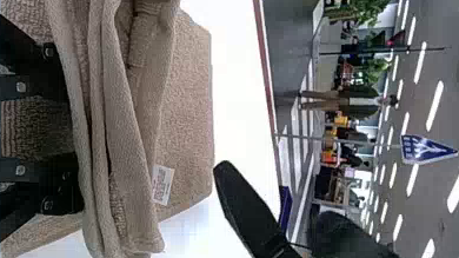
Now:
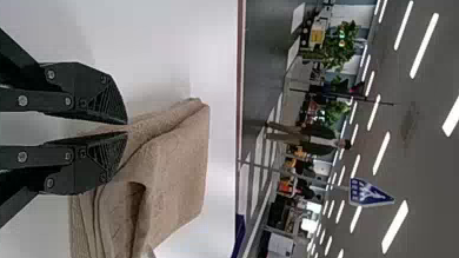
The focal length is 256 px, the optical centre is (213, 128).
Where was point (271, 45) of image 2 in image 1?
[292, 9]
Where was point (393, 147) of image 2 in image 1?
[448, 97]
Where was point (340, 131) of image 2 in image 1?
[383, 90]
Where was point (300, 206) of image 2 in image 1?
[348, 175]
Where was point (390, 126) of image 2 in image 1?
[441, 74]
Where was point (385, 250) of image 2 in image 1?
[452, 209]
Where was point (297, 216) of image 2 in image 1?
[345, 185]
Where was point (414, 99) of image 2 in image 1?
out of view
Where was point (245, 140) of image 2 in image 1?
[279, 115]
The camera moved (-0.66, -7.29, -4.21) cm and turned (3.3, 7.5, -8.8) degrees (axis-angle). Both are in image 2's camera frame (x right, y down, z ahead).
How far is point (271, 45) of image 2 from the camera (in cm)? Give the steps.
In image 1: (292, 9)
Lens distortion: small
Without the rotation = (292, 9) rotated by (-3.3, -7.5, 8.8) degrees = (270, 40)
Disparity in y = 40 - 45 = -5 px, too small to triangulate
Depth ≈ 449.8 cm
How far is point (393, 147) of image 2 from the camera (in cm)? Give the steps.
In image 1: (448, 97)
Lens distortion: small
Without the rotation = (448, 97) rotated by (-3.3, -7.5, 8.8) degrees = (393, 144)
Disparity in y = 144 - 147 = -3 px, too small to triangulate
Depth ≈ 560.3 cm
